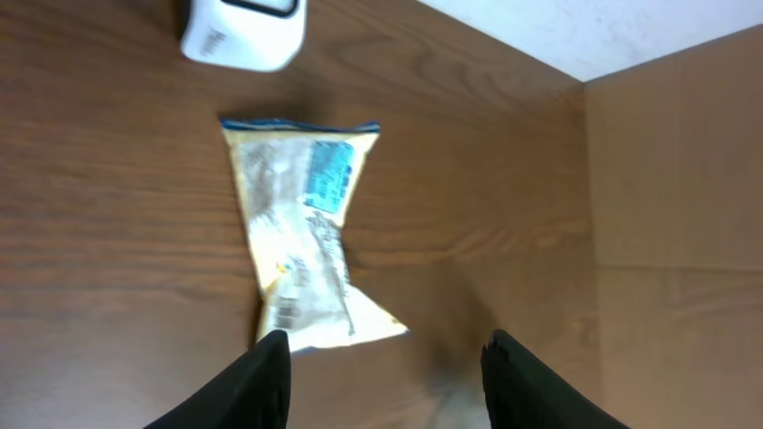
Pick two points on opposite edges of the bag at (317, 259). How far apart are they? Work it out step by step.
Real span ≈ 20.5 cm
Edge pixels: (299, 122), (330, 347)
Span in pixels = √((330 − 299)² + (347 − 122)²) = 227 px
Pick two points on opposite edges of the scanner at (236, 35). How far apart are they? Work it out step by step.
Real span ≈ 9.5 cm
Edge pixels: (180, 35), (304, 35)
Span in pixels = 304 − 180 = 124 px
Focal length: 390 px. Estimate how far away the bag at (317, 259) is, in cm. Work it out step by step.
Distance = focal length × real span / span in pixels = 390 × 20.5 / 227 = 35.2 cm
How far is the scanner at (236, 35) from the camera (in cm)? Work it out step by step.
Distance = focal length × real span / span in pixels = 390 × 9.5 / 124 = 29.9 cm
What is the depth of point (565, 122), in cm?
80.4
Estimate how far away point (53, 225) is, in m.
0.26
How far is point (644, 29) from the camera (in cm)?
63.3
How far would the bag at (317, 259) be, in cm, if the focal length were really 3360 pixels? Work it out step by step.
Distance = focal length × real span / span in pixels = 3360 × 20.5 / 227 = 303.4 cm
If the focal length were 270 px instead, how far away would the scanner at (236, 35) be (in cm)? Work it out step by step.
Distance = focal length × real span / span in pixels = 270 × 9.5 / 124 = 20.7 cm
